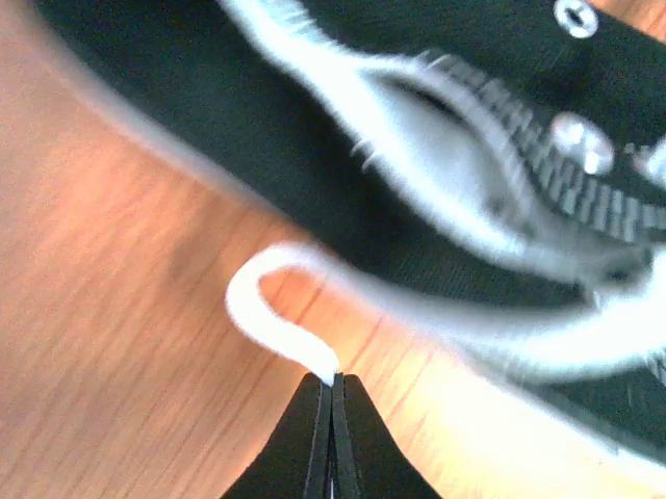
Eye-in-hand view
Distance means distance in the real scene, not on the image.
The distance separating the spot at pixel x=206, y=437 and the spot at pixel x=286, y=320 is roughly 4.0 cm.
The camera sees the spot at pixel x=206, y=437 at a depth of 11.3 cm.
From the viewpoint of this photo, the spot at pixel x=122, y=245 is 10.6 cm away.
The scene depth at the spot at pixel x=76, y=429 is 11.0 cm.
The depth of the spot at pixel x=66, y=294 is 10.6 cm.
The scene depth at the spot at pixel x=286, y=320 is 11.1 cm.
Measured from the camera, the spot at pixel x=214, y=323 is 11.0 cm away.
